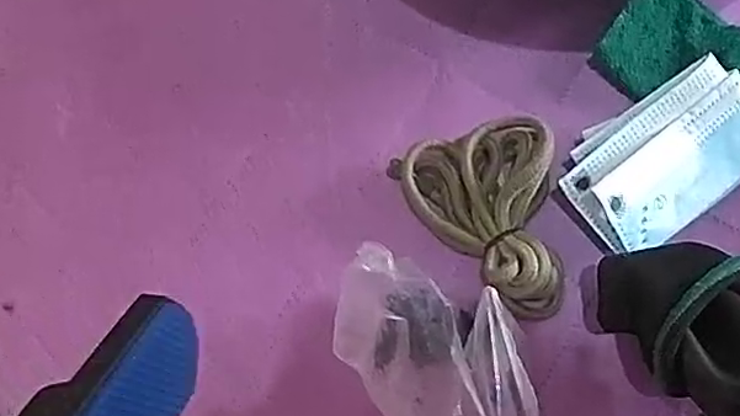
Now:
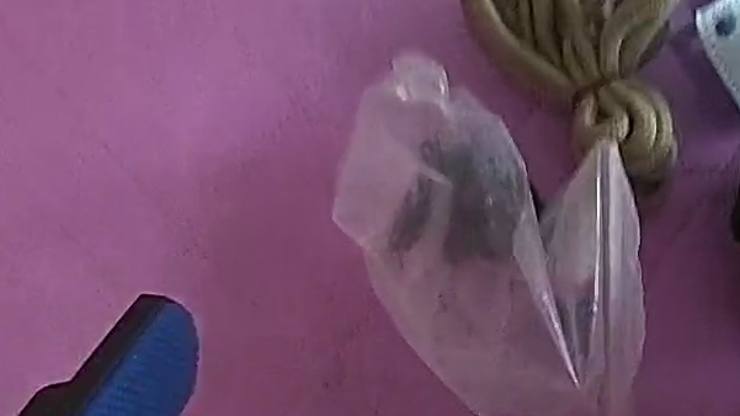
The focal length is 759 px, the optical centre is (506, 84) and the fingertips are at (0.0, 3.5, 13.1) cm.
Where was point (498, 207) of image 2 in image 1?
[432, 335]
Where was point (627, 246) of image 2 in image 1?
[516, 347]
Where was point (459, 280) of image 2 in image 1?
[425, 380]
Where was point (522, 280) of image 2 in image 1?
[460, 377]
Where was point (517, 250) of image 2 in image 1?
[454, 359]
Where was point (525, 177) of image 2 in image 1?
[453, 311]
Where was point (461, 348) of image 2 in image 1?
out of view
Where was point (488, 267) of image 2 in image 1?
[441, 370]
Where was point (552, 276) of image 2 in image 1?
[473, 374]
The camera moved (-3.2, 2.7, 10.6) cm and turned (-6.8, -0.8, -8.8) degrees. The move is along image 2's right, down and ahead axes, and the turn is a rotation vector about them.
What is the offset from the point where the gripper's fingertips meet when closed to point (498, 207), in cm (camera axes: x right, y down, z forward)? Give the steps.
Same point in image 1: (432, 335)
Lens distortion: small
With the camera's turn undone = (432, 335) rotated by (6.8, 0.8, 8.8) degrees = (415, 226)
Parallax in x = 415 - 498 = -83 px
Pixels from centre = 415 - 506 = -91 px
Depth = (focal length * move right - pixels from centre * move ahead) / parallax = (759 * (-3.2) - (-91) * 10.6) / (-83) = (-2428.8 - (-964.6)) / (-83) = -1464.2 / (-83) = 17.6 cm
Right of the camera = (x - centre x) * depth / focal length = (498 - 506) * 17.6 / 759 = -0.2 cm
Down from the camera = (y - centre y) * depth / focal length = (207 - 84) * 17.6 / 759 = 2.9 cm
From the fingertips = (right, down, depth) - fingertips = (-0.2, 2.9, 17.6) - (0.0, 3.5, 13.1) = (-0.2, -0.6, 4.5) cm
Between the fingers? no
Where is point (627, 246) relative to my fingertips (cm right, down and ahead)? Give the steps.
Same point in image 1: (516, 347)
Lens distortion: small
With the camera's turn undone = (516, 347) rotated by (6.8, 0.8, 8.8) degrees = (494, 249)
Parallax in x = 494 - 627 = -133 px
Pixels from centre = 494 - 506 = -12 px
Depth = (focal length * move right - pixels from centre * move ahead) / parallax = (759 * (-3.2) - (-12) * 10.6) / (-133) = (-2428.8 - (-127.2)) / (-133) = -2301.6 / (-133) = 17.3 cm
Right of the camera = (x - centre x) * depth / focal length = (627 - 506) * 17.3 / 759 = 2.8 cm
Down from the camera = (y - centre y) * depth / focal length = (246 - 84) * 17.3 / 759 = 3.7 cm
From the fingertips = (right, down, depth) - fingertips = (2.8, 3.7, 17.3) - (0.0, 3.5, 13.1) = (2.8, 0.2, 4.2) cm
Between the fingers? no
